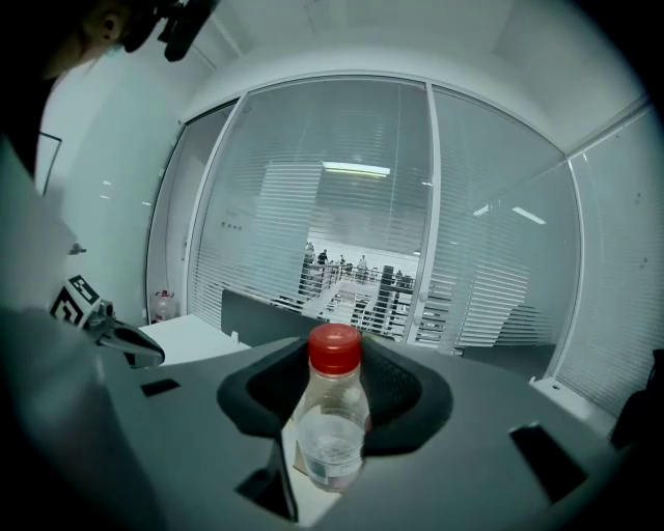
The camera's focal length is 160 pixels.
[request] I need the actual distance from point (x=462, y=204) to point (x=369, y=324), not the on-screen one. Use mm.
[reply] Around 631 millimetres
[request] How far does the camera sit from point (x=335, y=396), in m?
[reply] Around 0.088 metres
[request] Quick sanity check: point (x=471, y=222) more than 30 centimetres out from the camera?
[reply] Yes
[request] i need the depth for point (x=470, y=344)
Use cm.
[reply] Around 48.8 centimetres
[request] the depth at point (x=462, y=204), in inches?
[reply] Around 20.4 inches
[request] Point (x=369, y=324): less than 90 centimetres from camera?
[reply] Yes
